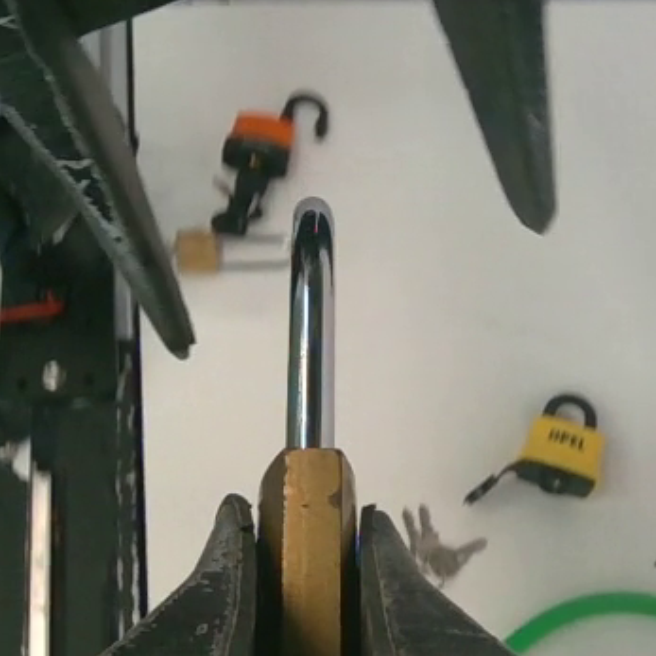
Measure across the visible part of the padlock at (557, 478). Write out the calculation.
Real span ≈ 4.5 cm
Edges: (523, 449), (579, 496)
Span in the image = sqrt((579 - 523)^2 + (496 - 449)^2) = 73 px
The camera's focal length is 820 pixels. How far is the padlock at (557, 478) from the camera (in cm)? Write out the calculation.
Distance = focal length * real span / span in the image = 820 * 4.5 / 73 = 50.5 cm
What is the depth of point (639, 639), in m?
0.468
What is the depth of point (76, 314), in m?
0.509
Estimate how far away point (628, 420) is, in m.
0.524
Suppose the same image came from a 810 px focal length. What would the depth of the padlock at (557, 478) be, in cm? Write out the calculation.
Distance = focal length * real span / span in the image = 810 * 4.5 / 73 = 49.9 cm
